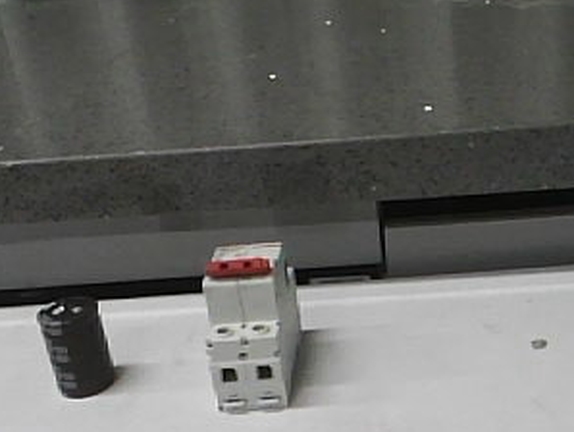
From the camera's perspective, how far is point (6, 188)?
1.906ft

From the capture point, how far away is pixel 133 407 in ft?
1.622

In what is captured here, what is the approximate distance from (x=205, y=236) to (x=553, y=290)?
0.715 ft

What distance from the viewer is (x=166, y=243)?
1.995 feet

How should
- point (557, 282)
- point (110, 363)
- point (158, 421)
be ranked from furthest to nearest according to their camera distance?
point (557, 282) > point (110, 363) > point (158, 421)

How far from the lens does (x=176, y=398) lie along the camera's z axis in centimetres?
49.7

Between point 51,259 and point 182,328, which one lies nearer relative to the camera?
point 182,328

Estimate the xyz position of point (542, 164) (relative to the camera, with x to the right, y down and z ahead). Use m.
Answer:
(0.147, -0.030, 0.540)

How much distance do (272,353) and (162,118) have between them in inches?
8.93

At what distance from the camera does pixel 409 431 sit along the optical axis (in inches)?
17.28

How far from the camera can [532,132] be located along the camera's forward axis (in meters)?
0.533

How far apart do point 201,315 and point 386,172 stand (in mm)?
142

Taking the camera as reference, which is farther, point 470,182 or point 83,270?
point 83,270

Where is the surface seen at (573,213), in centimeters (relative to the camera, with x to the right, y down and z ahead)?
(17.7, -0.2, 57.5)

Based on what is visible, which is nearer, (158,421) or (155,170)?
(158,421)

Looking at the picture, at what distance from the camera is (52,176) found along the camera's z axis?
576 mm

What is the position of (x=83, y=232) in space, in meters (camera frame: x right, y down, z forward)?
(-0.125, 0.011, 0.609)

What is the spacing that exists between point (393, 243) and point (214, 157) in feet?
0.412

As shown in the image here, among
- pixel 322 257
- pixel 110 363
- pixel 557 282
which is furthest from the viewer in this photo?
pixel 322 257

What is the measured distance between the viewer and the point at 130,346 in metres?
0.557

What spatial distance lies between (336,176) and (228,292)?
4.87 inches

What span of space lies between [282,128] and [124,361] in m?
0.166

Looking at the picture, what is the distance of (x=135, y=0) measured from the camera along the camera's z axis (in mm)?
1063
